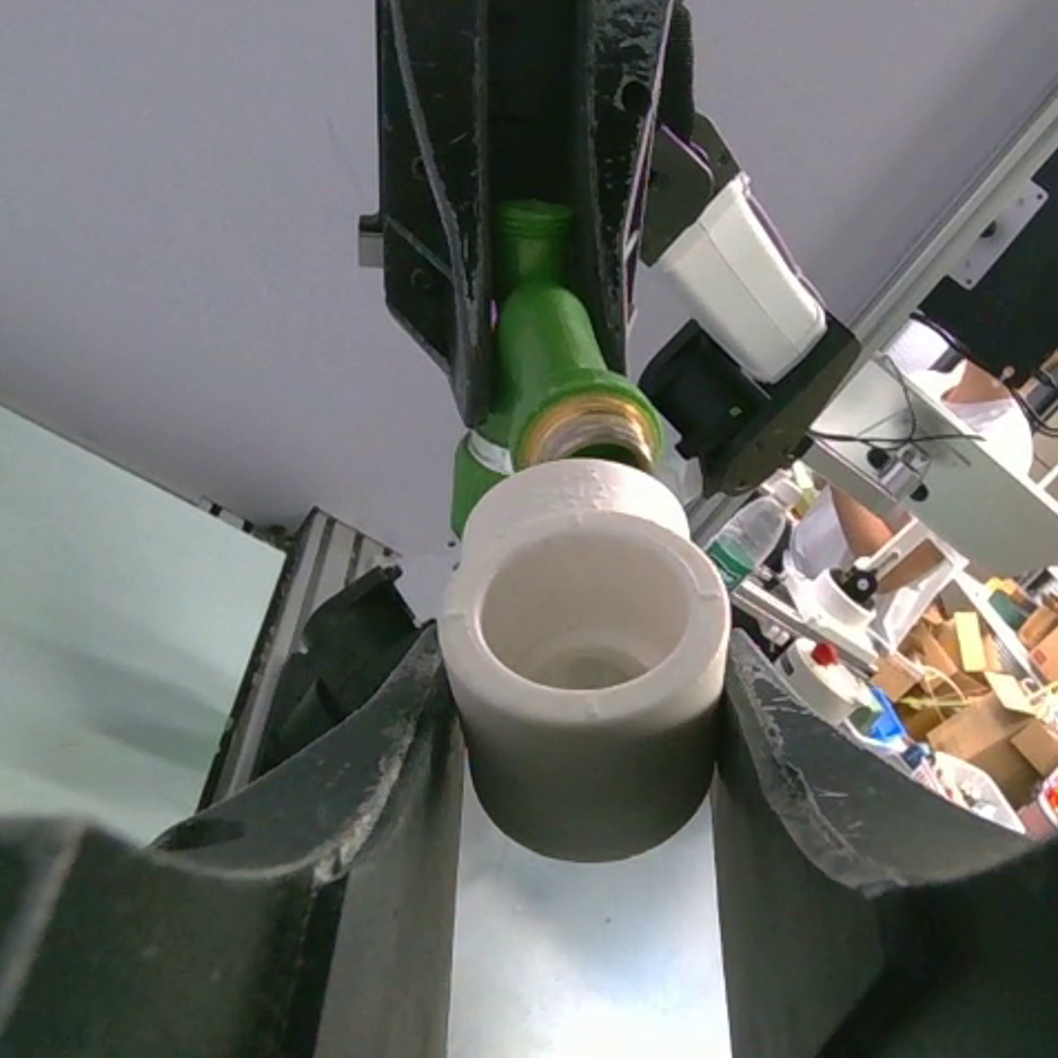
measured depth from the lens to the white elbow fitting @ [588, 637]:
0.12 m
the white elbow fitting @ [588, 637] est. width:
0.03 m
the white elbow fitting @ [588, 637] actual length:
0.05 m
